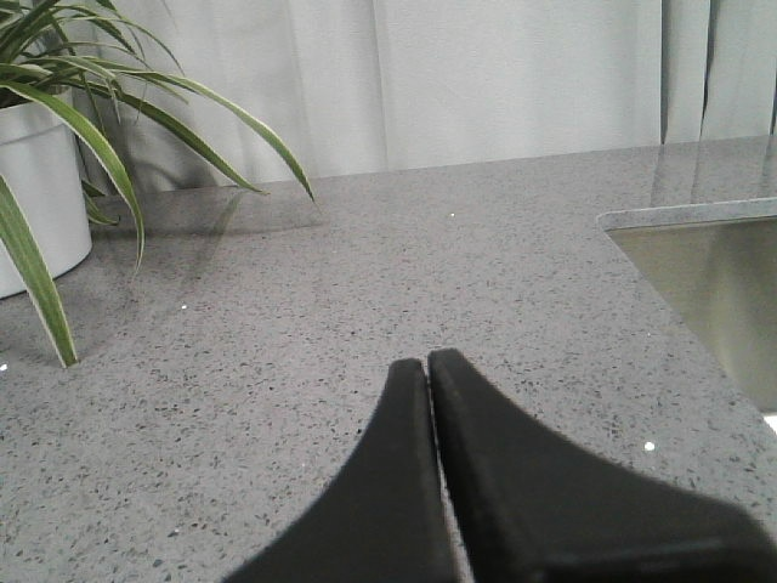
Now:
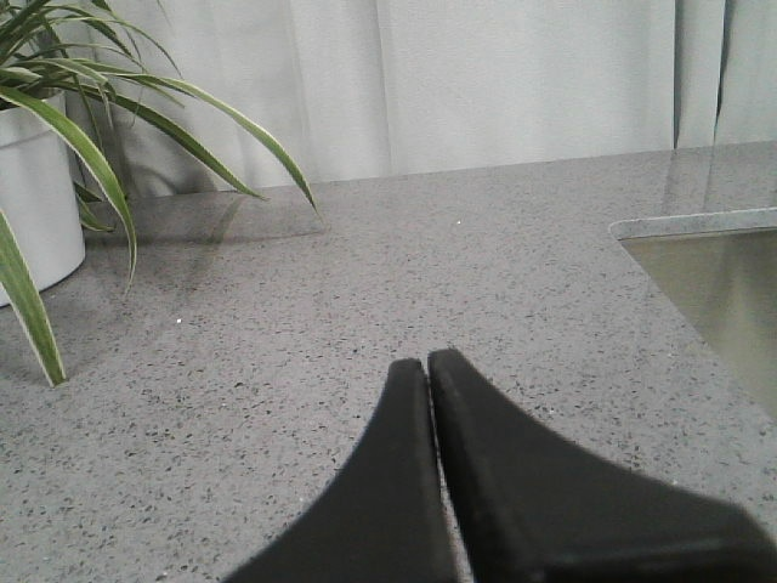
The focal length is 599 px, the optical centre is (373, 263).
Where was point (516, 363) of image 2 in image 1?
[505, 343]
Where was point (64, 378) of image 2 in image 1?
[76, 359]
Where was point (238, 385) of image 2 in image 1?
[242, 365]
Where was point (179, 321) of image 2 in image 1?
[184, 307]
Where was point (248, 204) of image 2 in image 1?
[248, 198]
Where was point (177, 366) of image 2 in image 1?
[184, 348]
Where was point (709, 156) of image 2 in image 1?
[695, 150]
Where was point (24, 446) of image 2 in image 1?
[40, 421]
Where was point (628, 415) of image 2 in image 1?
[608, 389]
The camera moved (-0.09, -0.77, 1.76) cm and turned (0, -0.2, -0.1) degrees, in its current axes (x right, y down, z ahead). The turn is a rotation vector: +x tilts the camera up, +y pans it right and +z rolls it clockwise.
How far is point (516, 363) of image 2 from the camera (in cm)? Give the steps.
In image 1: (505, 343)
Lens distortion: small
Without the rotation = (505, 343) rotated by (0, 0.2, 0.1) degrees = (507, 343)
Parallax in y = 343 - 363 = -20 px
Pixels from centre = 343 - 263 = 80 px
Depth = (focal length * move down - pixels from centre * move ahead) / parallax = (599 * (-0.77) - 80 * 1.76) / (-20) = (-461.23 - 140.8) / (-20) = -602.03 / (-20) = 30.1 cm
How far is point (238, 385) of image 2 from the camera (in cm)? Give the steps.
In image 1: (242, 365)
Lens distortion: small
Without the rotation = (242, 365) rotated by (0, 0.2, 0.1) degrees = (244, 365)
Parallax in y = 365 - 385 = -20 px
Pixels from centre = 365 - 263 = 102 px
Depth = (focal length * move down - pixels from centre * move ahead) / parallax = (599 * (-0.77) - 102 * 1.76) / (-20) = (-461.23 - 179.52) / (-20) = -640.75 / (-20) = 32.0 cm
